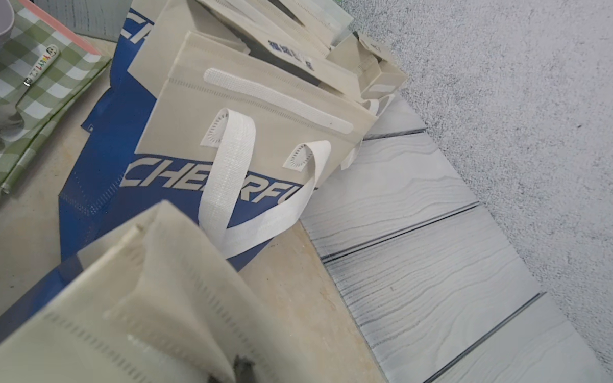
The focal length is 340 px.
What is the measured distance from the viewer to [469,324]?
0.52 meters

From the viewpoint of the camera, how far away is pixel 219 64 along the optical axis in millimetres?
194

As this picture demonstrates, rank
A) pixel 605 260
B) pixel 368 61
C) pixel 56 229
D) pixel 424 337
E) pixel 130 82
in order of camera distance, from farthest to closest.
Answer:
pixel 424 337 > pixel 605 260 > pixel 368 61 > pixel 56 229 > pixel 130 82

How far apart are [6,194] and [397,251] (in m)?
0.51

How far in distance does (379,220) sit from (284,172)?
302 mm

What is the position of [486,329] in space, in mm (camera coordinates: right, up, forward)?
(225, -166, 517)

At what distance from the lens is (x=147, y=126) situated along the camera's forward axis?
7.57 inches

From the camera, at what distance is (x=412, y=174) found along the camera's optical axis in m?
0.55

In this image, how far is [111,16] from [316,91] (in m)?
0.46

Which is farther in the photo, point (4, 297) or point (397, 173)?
point (397, 173)

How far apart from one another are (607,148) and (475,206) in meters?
0.14

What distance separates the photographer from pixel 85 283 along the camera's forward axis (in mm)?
76

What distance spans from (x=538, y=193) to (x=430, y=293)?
17.9 centimetres

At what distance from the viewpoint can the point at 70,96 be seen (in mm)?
364

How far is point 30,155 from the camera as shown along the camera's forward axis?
0.30 m

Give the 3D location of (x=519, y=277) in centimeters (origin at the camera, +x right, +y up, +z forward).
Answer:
(25.9, -9.9, 50.6)

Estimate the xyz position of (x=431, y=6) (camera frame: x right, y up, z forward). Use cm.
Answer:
(16.9, 24.5, 52.2)

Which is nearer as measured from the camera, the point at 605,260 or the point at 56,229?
the point at 56,229

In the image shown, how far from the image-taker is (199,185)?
0.26 m

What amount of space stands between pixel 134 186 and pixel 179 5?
115mm

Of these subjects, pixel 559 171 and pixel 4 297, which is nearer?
pixel 4 297

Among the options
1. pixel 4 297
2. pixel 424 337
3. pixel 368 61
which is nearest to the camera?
pixel 4 297

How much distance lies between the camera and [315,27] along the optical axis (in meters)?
0.37
